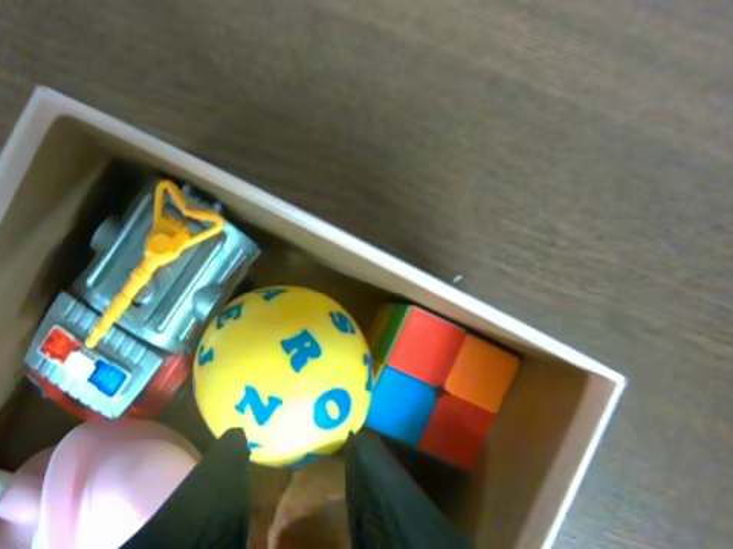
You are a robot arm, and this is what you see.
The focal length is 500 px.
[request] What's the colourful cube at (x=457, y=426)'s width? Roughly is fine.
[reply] 1 inch.
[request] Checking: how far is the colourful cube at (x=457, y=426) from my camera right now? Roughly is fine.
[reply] 8 inches.
